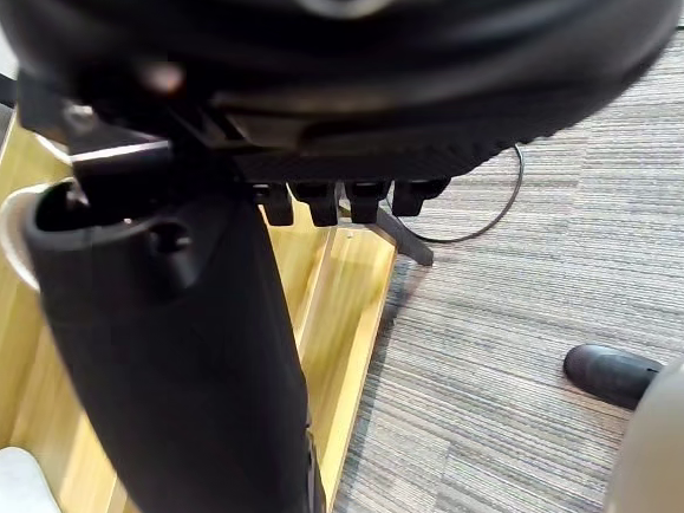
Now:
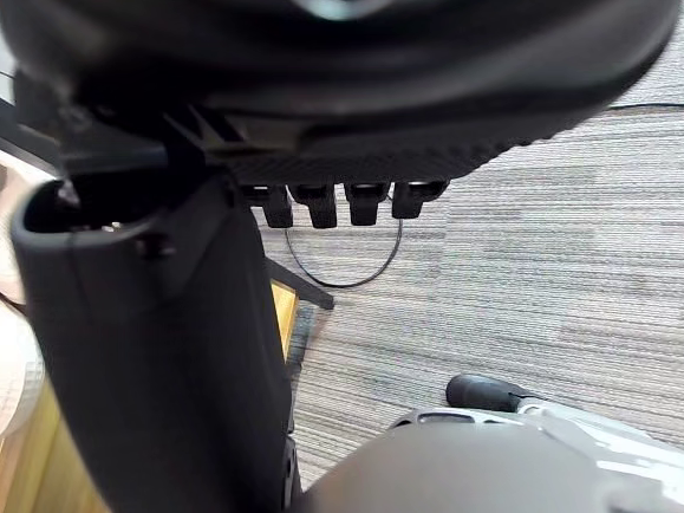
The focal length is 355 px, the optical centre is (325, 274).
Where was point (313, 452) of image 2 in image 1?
[403, 408]
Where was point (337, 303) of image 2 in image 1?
[437, 259]
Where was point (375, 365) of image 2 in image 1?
[477, 328]
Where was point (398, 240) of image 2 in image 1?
[516, 189]
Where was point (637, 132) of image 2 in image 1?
out of view
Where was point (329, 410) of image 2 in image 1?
[421, 369]
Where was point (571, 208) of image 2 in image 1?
out of view
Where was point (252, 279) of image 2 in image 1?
on the gripper
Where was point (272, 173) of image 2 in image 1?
on the gripper
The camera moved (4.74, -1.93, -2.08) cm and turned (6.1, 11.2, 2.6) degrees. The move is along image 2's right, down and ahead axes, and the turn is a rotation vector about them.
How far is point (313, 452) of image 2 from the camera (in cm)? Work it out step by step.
In image 1: (403, 408)
Lens distortion: small
With the camera's turn undone = (403, 408) rotated by (-6.1, -11.2, -2.6) degrees = (341, 447)
Shift in x = 341 - 313 = 28 px
Pixels from centre = 341 - 325 = 16 px
Depth = (focal length * move right - pixels from centre * move ahead) / shift = (355 * 4.74 - 16 * (-2.08)) / 28 = (1682.7 - (-33.28)) / 28 = 1715.98 / 28 = 61.3 cm
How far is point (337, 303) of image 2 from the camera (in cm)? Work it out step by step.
In image 1: (437, 259)
Lens distortion: small
With the camera's turn undone = (437, 259) rotated by (-6.1, -11.2, -2.6) degrees = (364, 293)
Shift in x = 364 - 337 = 27 px
Pixels from centre = 364 - 325 = 39 px
Depth = (focal length * move right - pixels from centre * move ahead) / shift = (355 * 4.74 - 39 * (-2.08)) / 27 = (1682.7 - (-81.12)) / 27 = 1763.82 / 27 = 65.3 cm
